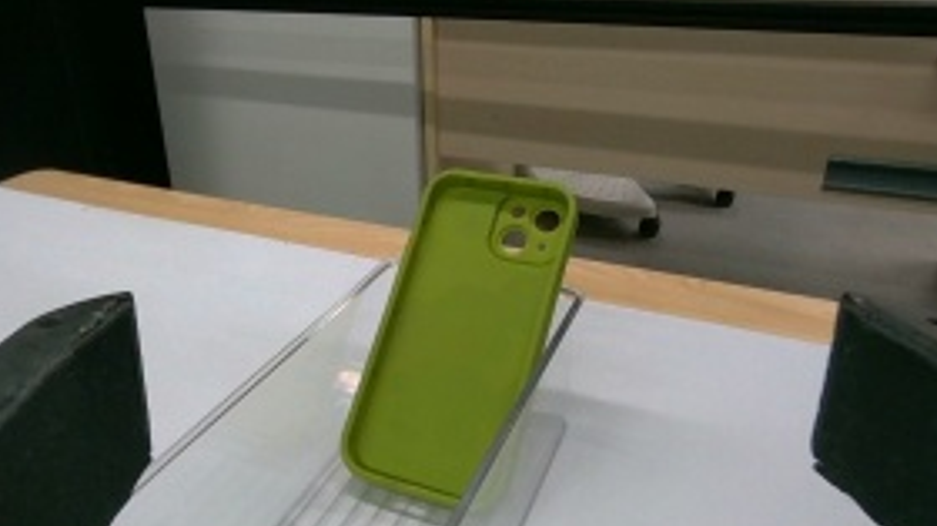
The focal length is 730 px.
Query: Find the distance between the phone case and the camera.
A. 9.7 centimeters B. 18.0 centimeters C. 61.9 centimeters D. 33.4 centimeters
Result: D
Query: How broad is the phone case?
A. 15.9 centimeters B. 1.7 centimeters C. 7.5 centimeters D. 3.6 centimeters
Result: C
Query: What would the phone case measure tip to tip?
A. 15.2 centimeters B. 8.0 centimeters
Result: A
